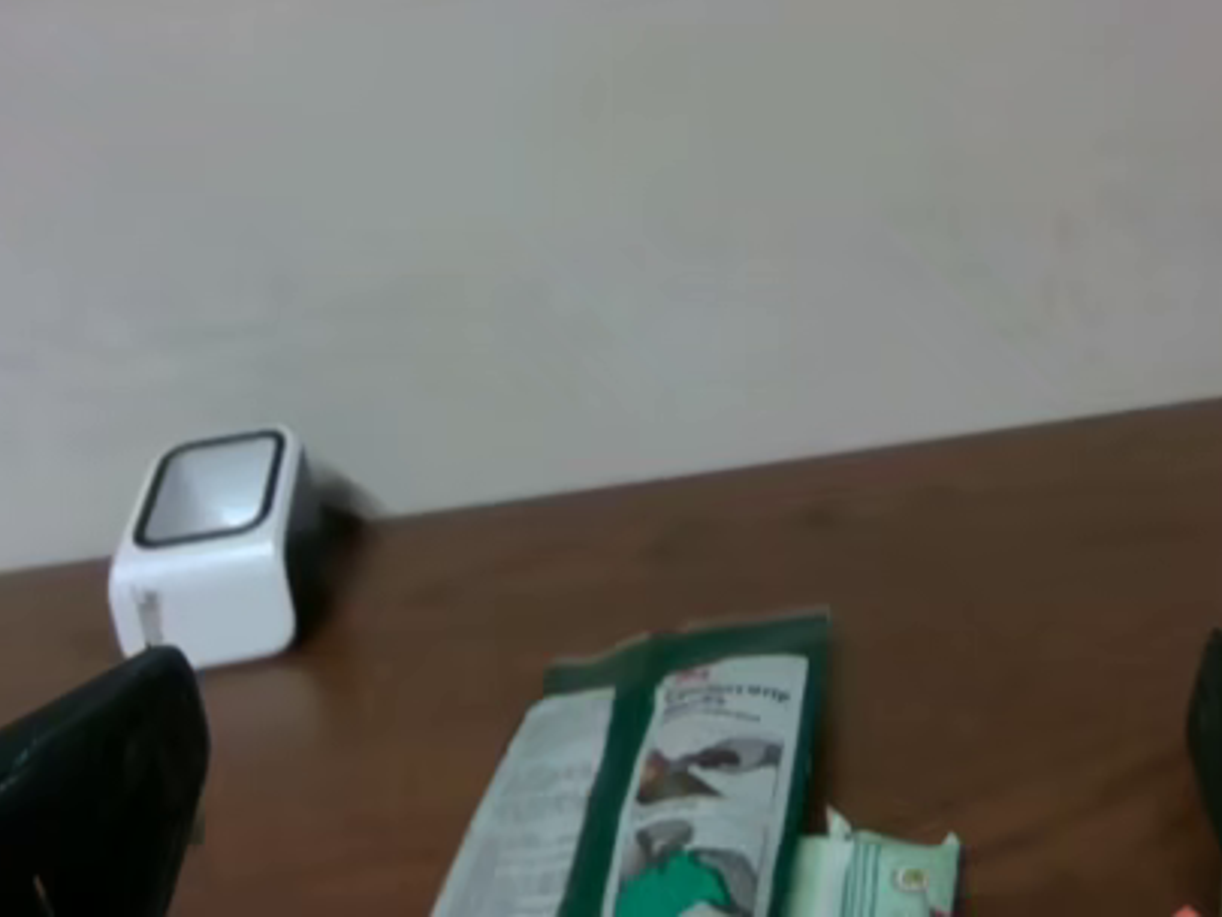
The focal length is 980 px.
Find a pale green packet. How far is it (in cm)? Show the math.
Pixel: (864, 873)
Opposite edges: (795, 862), (957, 862)
Span in the image = 957 - 795 = 162 px
Real span ≈ 5.2 cm
Distance = focal length * real span / span in the image = 980 * 5.2 / 162 = 31.5 cm
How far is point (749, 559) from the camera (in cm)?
54.2
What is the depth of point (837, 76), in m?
0.579
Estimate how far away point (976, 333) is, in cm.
63.5
